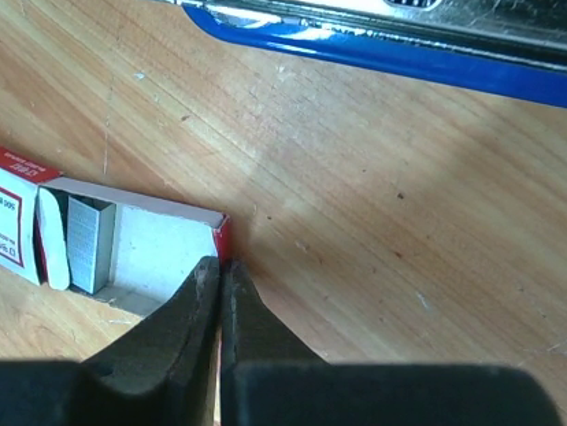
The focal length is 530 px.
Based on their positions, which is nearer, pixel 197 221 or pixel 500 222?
pixel 500 222

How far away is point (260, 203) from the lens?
0.465ft

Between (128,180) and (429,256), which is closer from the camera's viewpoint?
(429,256)

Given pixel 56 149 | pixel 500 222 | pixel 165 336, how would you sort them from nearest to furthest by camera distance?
pixel 165 336 < pixel 500 222 < pixel 56 149

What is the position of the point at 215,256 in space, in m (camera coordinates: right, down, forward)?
(-0.019, 0.012, 0.144)

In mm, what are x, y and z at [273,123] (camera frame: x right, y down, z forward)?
(-3, -22, 132)

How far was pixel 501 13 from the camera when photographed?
7.8cm

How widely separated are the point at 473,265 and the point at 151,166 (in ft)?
0.296

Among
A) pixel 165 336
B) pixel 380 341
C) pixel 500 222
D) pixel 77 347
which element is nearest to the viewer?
pixel 165 336

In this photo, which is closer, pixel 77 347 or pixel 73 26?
pixel 73 26

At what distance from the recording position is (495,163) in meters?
0.113

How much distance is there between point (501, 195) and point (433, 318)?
0.035 meters

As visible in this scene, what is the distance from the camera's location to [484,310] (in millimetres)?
126

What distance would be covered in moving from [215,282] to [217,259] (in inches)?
0.85

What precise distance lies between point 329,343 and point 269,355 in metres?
0.070

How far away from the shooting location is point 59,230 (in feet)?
0.539

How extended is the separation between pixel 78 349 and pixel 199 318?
0.417 ft

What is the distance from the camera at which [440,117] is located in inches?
4.50

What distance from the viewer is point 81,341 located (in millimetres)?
200

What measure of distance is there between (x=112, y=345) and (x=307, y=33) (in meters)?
0.072

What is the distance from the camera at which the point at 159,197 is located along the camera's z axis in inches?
6.17

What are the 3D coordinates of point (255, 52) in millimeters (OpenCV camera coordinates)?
(-7, -38, 127)

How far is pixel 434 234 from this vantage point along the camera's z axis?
124 mm
